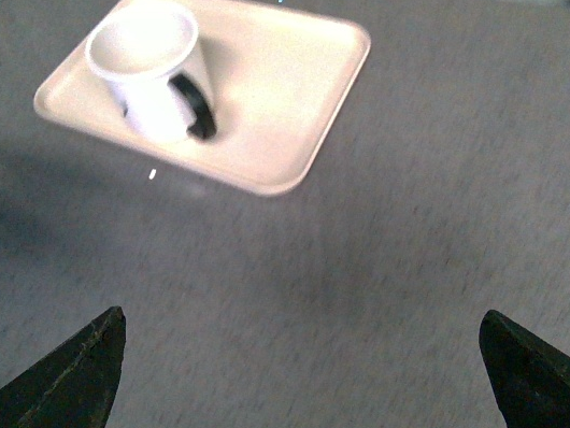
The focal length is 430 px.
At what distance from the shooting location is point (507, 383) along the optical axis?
90mm

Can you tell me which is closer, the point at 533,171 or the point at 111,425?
the point at 111,425

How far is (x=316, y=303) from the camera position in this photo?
324 mm

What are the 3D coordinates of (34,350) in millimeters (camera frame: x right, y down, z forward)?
(-189, 103, 311)

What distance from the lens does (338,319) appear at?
1.040ft

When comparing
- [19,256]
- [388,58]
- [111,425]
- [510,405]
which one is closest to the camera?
[510,405]

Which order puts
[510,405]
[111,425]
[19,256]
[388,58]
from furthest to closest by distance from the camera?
[388,58] → [19,256] → [111,425] → [510,405]

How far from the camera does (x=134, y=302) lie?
32.9 cm

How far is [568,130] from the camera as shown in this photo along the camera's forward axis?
0.40 m

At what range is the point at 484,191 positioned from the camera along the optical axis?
1.214 ft

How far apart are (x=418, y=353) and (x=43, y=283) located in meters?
0.30

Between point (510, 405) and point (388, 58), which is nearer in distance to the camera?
point (510, 405)

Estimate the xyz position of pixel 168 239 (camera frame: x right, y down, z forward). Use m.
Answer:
(-0.098, 0.021, 0.357)

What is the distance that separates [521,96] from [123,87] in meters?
0.37

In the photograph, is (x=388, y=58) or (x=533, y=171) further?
(x=388, y=58)

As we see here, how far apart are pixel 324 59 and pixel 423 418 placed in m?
0.35

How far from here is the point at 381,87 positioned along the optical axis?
1.446 feet

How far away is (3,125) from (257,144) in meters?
0.27

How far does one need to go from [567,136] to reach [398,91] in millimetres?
157

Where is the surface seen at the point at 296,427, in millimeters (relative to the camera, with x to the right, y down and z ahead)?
(7, 142, 279)

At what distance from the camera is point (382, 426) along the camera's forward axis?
0.915 feet

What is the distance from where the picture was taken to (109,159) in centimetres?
40.5

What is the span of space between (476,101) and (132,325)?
0.38m
